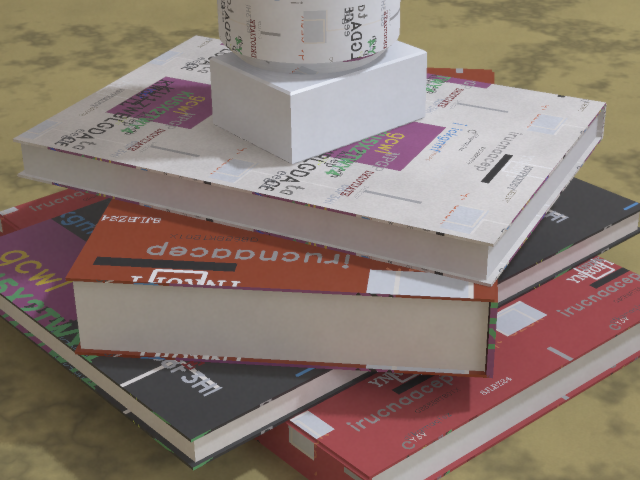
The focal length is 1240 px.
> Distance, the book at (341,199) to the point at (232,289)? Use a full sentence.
The segment joining the book at (341,199) and the point at (232,289) has a length of 4.5 cm.
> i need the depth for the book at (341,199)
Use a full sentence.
From where the picture was taken, the book at (341,199) is about 38.4 cm away.
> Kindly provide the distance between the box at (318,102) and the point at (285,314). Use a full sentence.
A string stretched from the box at (318,102) to the point at (285,314) would measure 7.5 cm.
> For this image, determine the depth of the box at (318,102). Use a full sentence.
Relative to the camera, the box at (318,102) sits at a depth of 40.3 cm.
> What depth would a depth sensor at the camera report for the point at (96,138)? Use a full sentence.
From the look of it, the point at (96,138) is 42.8 cm from the camera.
